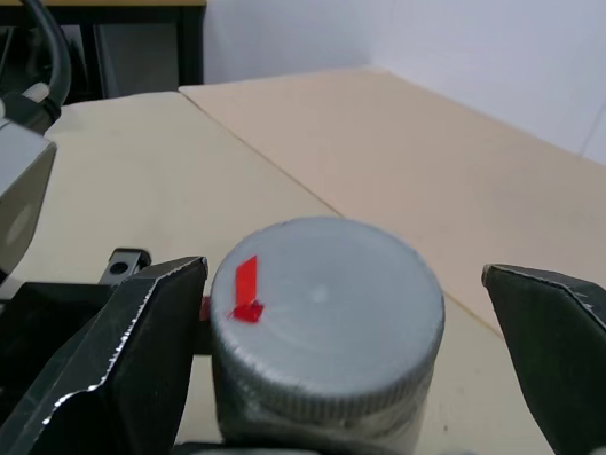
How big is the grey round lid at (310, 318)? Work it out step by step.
True span: about 4.6 cm
Opposite edges: (212, 318), (443, 318)
Apparent span = 443 - 212 = 231 px
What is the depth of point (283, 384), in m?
0.075
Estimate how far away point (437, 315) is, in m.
0.093
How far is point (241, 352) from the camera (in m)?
0.077
